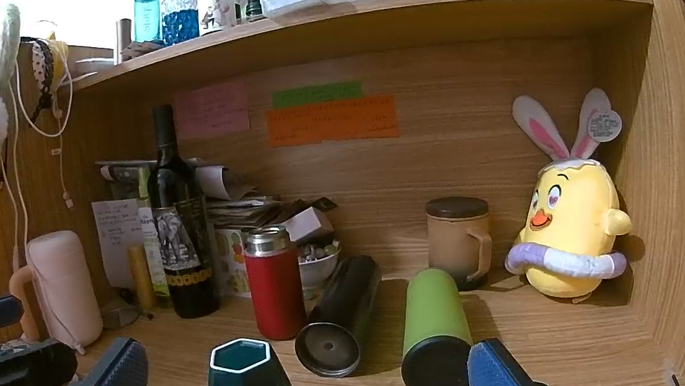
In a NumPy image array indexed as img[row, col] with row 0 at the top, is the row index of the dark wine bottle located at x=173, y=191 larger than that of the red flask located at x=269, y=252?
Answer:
No.
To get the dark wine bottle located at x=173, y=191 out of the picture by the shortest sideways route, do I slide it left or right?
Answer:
Left.
